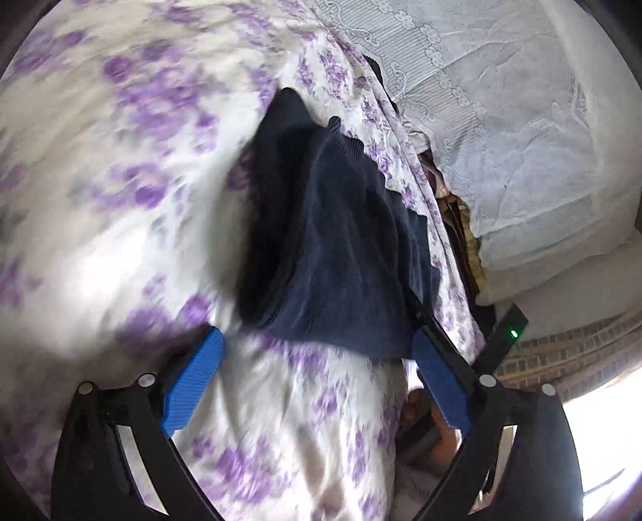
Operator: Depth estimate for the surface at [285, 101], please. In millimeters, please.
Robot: Roughly 161 mm
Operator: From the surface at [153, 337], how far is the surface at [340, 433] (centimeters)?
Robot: Roughly 13.6 cm
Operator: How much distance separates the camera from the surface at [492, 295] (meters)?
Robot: Roughly 0.822 m
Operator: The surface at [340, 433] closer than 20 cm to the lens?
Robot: Yes
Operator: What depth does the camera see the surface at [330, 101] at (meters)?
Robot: Roughly 0.257 m
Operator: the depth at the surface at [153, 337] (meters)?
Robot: Roughly 0.073 m
